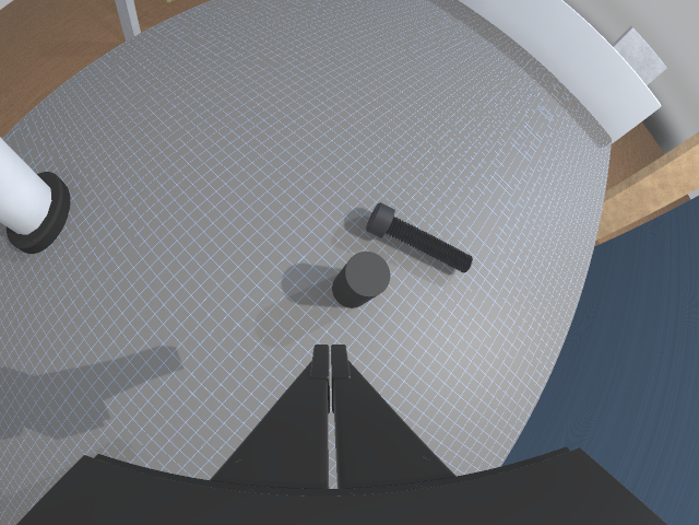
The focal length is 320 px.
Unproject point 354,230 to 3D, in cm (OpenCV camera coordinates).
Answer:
(0.5, -3.1, 30.7)

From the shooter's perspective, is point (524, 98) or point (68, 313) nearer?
point (68, 313)

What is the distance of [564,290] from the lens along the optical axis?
357mm

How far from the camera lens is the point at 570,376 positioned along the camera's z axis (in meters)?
0.577

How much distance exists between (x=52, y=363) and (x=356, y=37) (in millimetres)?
573

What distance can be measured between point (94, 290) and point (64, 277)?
0.042 meters

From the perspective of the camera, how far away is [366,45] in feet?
1.338

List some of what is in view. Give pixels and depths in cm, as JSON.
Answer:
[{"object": "cylinder", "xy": [360, 279], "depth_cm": 23.6}, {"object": "bolt", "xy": [415, 237], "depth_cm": 29.6}]

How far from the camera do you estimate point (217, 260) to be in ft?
0.876

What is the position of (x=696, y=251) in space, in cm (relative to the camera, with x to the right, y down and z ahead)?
(76.7, -2.5, 39.8)

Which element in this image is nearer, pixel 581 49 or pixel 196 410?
pixel 196 410

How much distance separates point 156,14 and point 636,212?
2.854 meters

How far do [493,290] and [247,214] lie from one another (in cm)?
26.9

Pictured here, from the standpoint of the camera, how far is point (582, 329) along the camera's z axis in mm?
648

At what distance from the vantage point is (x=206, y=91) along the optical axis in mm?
318

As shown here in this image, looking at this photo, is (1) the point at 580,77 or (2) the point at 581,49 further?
(1) the point at 580,77

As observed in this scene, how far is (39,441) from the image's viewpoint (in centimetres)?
16.6

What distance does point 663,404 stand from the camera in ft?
1.001
